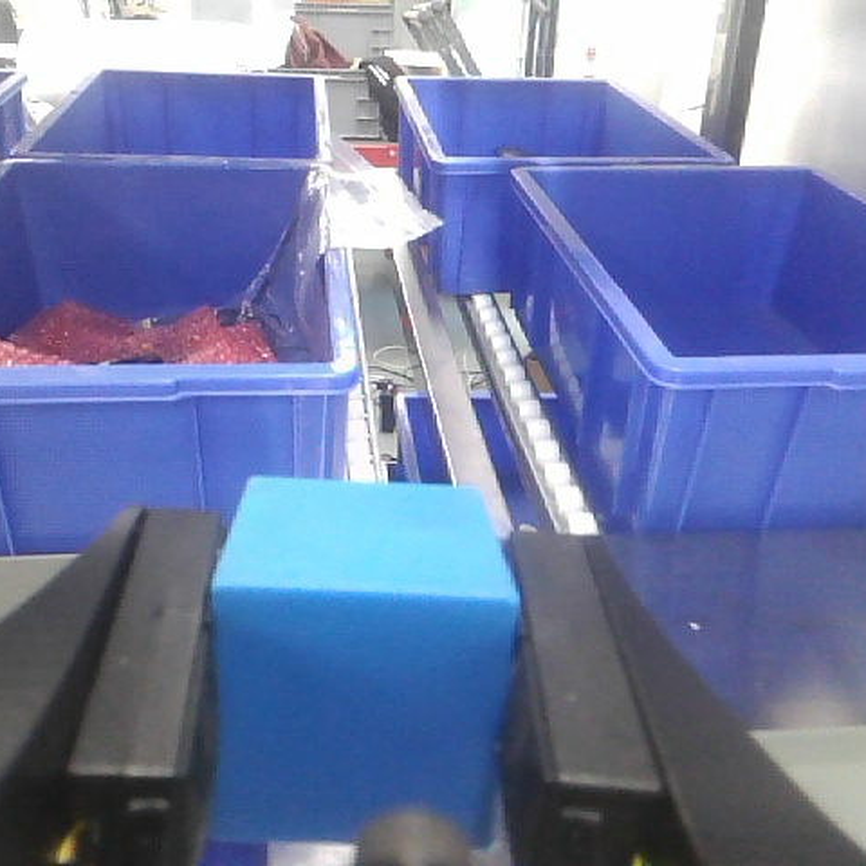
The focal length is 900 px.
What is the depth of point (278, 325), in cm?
89.0
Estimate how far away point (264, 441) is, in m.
0.596
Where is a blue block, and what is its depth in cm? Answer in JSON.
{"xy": [367, 596], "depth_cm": 9.7}
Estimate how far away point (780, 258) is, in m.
1.028
